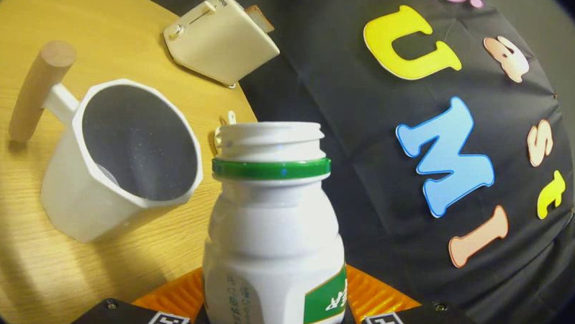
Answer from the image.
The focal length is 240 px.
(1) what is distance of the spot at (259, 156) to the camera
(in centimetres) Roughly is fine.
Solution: Somewhere near 7 cm.
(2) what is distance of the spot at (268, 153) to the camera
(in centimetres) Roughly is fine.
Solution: Somewhere near 7 cm.
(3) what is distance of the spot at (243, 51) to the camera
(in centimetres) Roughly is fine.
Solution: Somewhere near 45 cm.
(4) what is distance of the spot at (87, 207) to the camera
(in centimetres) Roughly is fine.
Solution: Somewhere near 8 cm.
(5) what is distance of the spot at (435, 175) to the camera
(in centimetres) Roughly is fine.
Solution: Somewhere near 61 cm.
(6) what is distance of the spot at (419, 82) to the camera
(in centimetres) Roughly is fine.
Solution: Somewhere near 60 cm.
